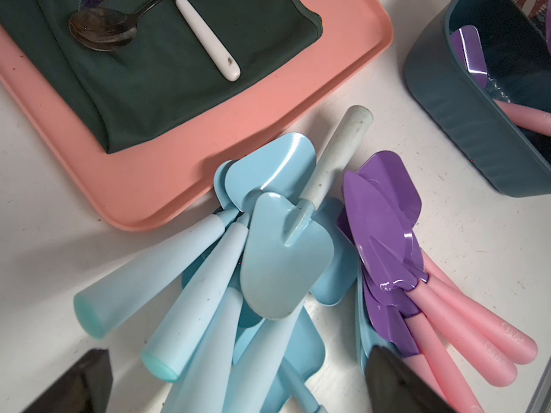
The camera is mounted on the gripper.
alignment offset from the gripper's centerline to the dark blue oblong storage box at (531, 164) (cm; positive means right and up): [30, -2]
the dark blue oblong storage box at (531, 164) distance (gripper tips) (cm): 37
